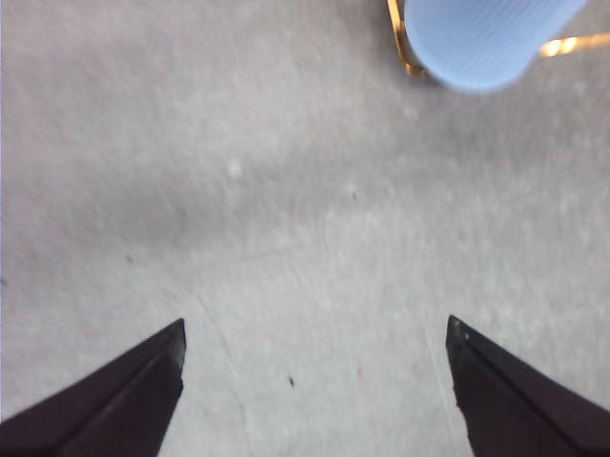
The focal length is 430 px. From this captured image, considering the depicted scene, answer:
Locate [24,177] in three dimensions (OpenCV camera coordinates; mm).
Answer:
(-179, -31, 266)

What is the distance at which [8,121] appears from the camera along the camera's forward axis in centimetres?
26.9

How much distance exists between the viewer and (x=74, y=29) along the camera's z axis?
27.9 centimetres

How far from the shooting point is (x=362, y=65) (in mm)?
300

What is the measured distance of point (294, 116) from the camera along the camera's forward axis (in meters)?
0.291

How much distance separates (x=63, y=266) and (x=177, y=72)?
0.463ft

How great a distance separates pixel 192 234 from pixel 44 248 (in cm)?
8.7

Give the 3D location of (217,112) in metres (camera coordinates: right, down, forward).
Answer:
(-0.065, -0.076, 0.285)

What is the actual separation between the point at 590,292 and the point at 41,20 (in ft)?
1.338

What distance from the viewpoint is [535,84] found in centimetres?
31.3

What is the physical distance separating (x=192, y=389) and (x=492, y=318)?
0.199 metres

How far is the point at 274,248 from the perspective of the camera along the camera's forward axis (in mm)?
280

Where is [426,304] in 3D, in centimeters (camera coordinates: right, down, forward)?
(7.2, 5.1, 28.7)

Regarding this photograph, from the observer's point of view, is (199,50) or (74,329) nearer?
(74,329)

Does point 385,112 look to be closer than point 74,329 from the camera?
No

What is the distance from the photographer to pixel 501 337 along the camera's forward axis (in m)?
0.291

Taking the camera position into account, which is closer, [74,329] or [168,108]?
[74,329]

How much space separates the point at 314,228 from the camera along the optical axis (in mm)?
284

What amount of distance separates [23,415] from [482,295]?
0.270 meters

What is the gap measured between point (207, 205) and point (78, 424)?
20.9 cm

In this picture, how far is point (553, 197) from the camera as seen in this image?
30.6 cm
